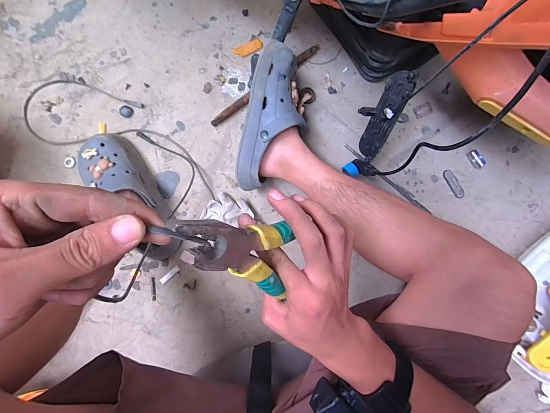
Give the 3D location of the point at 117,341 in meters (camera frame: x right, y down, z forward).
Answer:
(-0.326, 0.280, 0.537)

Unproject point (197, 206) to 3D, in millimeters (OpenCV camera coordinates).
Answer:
(-167, 0, 561)

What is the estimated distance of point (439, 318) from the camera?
30.7 cm

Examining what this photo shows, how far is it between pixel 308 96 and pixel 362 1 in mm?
180

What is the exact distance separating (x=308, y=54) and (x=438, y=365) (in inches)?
23.44

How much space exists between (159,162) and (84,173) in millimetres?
138

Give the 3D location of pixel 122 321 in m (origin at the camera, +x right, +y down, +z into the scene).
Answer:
(-0.320, 0.241, 0.543)

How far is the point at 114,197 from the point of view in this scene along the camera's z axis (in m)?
0.143

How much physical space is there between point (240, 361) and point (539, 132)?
62.2cm

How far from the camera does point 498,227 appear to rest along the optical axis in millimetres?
590

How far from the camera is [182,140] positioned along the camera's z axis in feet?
1.854

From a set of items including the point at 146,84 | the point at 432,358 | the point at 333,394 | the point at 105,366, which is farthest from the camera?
the point at 146,84

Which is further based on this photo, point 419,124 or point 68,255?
point 419,124

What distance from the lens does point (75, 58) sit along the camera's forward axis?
564 millimetres

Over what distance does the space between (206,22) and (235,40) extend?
0.077 m

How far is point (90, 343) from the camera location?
20.97 inches

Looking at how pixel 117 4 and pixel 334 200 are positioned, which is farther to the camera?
pixel 117 4

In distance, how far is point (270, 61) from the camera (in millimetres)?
464

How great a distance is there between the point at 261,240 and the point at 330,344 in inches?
4.93

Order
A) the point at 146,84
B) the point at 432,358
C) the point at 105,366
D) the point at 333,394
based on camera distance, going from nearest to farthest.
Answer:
the point at 333,394 < the point at 432,358 < the point at 105,366 < the point at 146,84

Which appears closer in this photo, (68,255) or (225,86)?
(68,255)

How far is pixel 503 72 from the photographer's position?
342 mm

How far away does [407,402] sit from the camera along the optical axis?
0.794 ft
